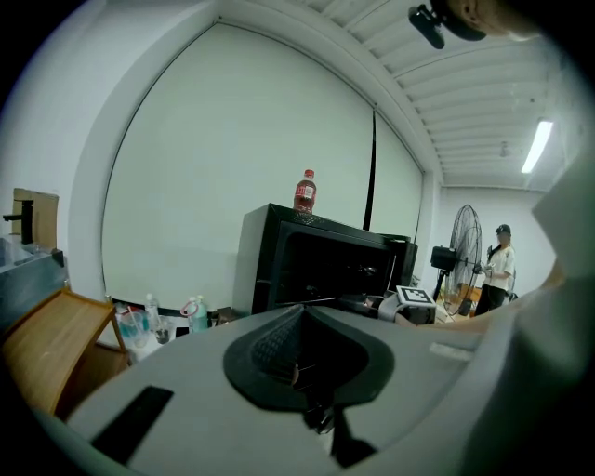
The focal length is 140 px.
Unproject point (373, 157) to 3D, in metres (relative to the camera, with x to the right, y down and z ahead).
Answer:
(0.722, -0.785, 1.185)

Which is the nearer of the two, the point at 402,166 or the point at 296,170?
the point at 296,170

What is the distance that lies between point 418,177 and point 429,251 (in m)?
1.367

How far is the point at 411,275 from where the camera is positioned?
1.073ft

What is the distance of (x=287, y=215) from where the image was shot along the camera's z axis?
198 mm

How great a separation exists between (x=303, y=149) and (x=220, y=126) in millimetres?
496

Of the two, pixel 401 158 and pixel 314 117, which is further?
pixel 401 158

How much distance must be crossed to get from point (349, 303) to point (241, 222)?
1.978 ft

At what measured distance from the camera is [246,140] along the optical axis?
631mm

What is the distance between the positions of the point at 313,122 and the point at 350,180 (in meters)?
0.521

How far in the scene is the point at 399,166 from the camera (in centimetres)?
152.1

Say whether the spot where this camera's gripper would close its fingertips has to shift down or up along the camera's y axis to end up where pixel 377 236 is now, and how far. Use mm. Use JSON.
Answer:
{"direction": "up", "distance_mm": 54}

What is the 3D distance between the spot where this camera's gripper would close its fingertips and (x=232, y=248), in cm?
64.8

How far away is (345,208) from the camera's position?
1035 millimetres

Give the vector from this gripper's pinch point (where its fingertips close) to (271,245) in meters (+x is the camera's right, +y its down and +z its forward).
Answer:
(-0.048, -0.041, 0.082)

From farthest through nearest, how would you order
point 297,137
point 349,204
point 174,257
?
point 349,204, point 297,137, point 174,257

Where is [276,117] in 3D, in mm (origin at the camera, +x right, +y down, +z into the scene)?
(-141, -720, 689)

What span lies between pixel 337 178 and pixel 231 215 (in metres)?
0.760

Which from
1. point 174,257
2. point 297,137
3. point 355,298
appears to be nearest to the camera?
point 355,298

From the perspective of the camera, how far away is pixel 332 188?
949 millimetres

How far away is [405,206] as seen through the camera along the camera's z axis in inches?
66.28

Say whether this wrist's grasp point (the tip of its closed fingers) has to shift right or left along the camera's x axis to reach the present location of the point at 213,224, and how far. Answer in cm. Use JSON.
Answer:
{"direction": "left", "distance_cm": 41.9}

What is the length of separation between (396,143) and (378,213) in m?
1.178

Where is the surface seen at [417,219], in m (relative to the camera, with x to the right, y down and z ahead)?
(2.116, -0.307, 2.079)

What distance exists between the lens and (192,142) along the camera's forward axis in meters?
0.502

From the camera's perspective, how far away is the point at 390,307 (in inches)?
7.67

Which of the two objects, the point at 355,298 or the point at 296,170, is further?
the point at 296,170
